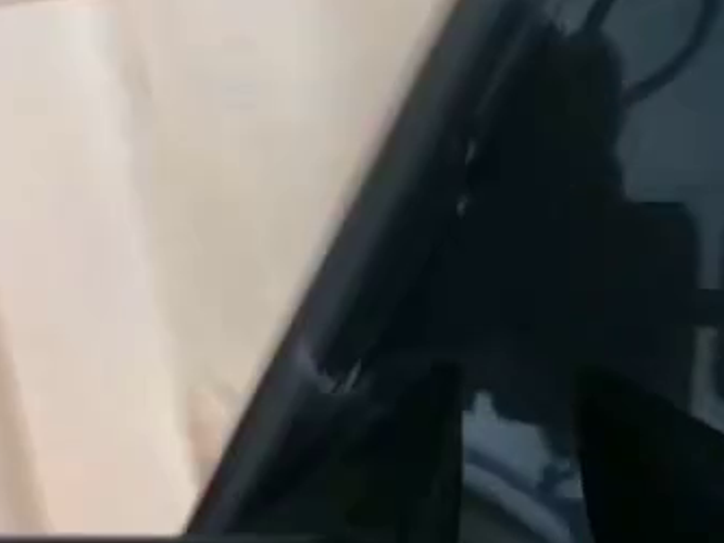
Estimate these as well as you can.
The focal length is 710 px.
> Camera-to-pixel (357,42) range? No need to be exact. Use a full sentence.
The image puts pixel (357,42) at a depth of 153 mm.
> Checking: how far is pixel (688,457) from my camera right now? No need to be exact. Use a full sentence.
Along the camera's viewing axis, pixel (688,457) is 69 mm out.
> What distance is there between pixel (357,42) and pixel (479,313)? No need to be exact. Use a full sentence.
The distance from pixel (357,42) to pixel (479,313) is 66 mm.
